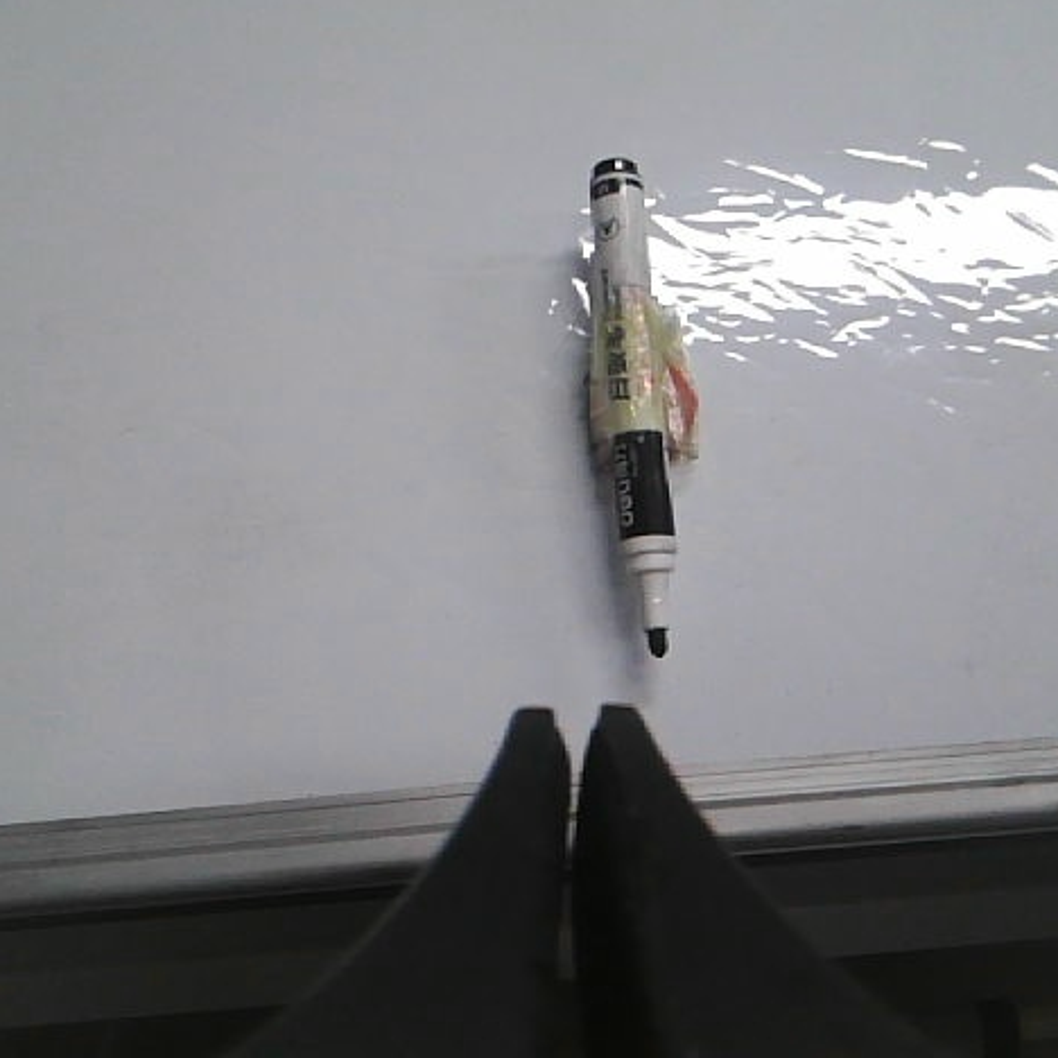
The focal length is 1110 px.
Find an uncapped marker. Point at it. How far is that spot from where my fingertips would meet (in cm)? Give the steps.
Where the fingertips would meet: pixel (569, 787), depth ≈ 11.6 cm
Uncapped marker: pixel (631, 414), depth ≈ 28.8 cm
Ahead = object depth − fingertip depth = 28.8 − 11.6 = 17.2 cm
Right of the fingertips ≈ 1.6 cm
Down from the fingertips ≈ -4.7 cm
Distance = √(ahead² + right² + down²) = √(17.2² + 1.6² + (-4.7)²) = 17.9 cm
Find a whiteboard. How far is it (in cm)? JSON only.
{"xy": [191, 423], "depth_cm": 31.1}
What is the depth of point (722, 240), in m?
0.33
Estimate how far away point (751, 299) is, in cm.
32.7
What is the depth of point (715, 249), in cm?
33.2
